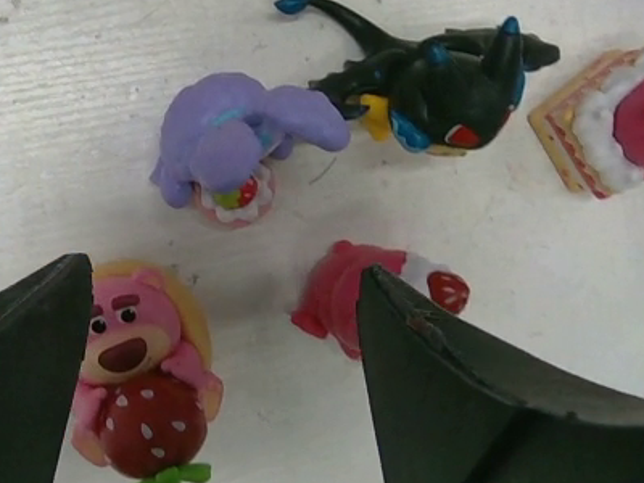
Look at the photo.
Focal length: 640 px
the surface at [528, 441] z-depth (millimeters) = 64
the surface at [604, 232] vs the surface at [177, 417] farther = surface at [604, 232]
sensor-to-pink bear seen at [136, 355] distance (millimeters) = 182
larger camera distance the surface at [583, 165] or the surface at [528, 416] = surface at [583, 165]
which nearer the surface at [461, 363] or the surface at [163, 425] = surface at [461, 363]
